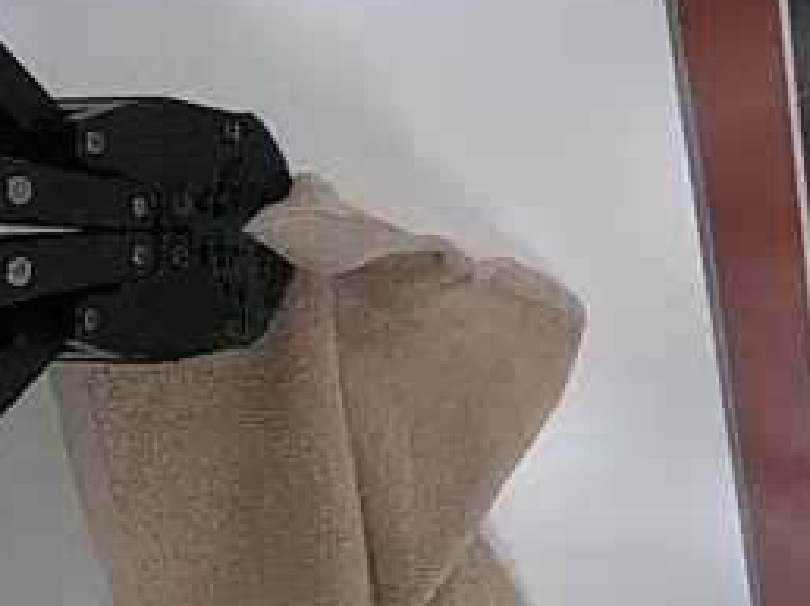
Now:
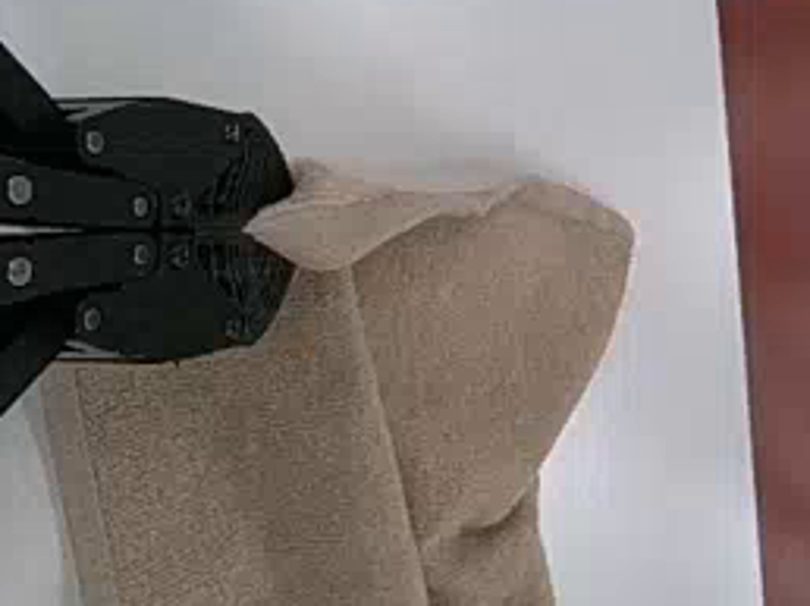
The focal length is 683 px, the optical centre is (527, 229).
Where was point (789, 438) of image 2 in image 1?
[769, 397]
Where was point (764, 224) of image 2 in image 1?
[731, 189]
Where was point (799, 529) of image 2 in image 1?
[783, 487]
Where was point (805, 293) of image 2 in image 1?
[776, 255]
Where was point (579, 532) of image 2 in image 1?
[544, 465]
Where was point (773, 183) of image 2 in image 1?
[738, 148]
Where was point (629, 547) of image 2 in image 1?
[597, 481]
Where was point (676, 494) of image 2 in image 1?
[642, 428]
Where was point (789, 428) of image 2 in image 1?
[768, 388]
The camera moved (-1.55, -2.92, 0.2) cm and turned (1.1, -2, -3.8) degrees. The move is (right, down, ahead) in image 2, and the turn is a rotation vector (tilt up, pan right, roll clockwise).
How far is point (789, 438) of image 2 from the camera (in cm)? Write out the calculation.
In image 1: (769, 397)
Lens distortion: small
With the camera's turn undone = (769, 397) rotated by (-1.1, 2, 3.8) degrees = (785, 430)
Disparity in y = 430 - 438 = -8 px, too small to triangulate
Depth ≈ 272.7 cm
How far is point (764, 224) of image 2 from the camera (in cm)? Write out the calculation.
In image 1: (731, 189)
Lens distortion: small
With the camera's turn undone = (731, 189) rotated by (-1.1, 2, 3.8) degrees = (759, 216)
Disparity in y = 216 - 224 = -8 px, too small to triangulate
Depth ≈ 241.8 cm
